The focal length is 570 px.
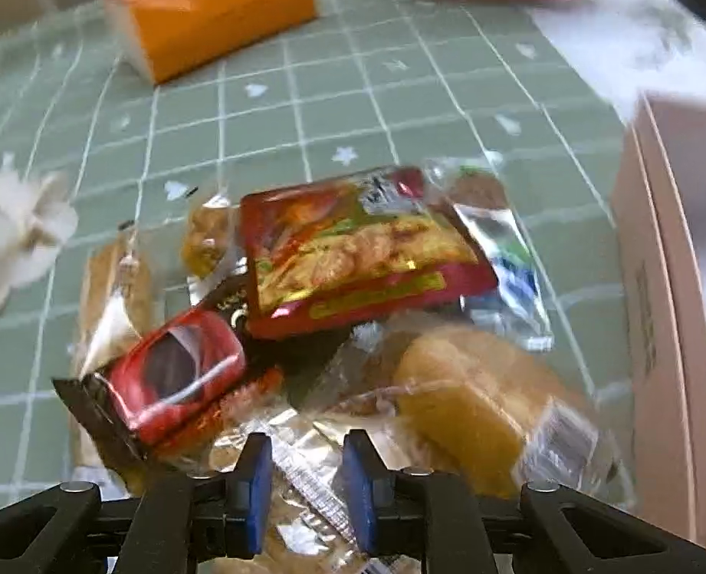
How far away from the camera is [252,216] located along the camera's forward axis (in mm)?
277

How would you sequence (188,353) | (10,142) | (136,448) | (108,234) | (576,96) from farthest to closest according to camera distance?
(10,142) → (576,96) → (108,234) → (188,353) → (136,448)

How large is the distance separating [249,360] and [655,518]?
0.161 m

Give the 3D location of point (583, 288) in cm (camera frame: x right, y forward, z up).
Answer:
(10.7, 25.1, 0.0)

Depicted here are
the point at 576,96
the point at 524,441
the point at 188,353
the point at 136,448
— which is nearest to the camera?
the point at 524,441

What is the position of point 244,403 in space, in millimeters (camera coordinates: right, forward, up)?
(-38, 199, -41)

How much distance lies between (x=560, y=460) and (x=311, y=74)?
1.047 feet

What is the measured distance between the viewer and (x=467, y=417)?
0.170 meters

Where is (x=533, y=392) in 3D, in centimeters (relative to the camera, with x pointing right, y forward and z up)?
(5.7, 17.3, -3.3)

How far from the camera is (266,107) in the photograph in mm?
368

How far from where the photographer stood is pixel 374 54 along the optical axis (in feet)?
1.306

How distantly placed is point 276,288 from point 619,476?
0.514 ft

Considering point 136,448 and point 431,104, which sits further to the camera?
point 431,104

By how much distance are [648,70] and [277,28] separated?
0.294 metres

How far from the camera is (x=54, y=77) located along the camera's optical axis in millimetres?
456

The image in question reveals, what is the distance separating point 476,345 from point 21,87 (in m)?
0.490

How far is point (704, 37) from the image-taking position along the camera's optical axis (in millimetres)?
382

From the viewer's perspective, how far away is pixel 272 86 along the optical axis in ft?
1.256

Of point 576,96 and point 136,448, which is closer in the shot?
point 136,448

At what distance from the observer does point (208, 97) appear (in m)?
0.385

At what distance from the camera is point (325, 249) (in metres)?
0.244

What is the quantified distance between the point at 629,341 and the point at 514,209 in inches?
3.62

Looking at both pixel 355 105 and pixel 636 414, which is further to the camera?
pixel 355 105
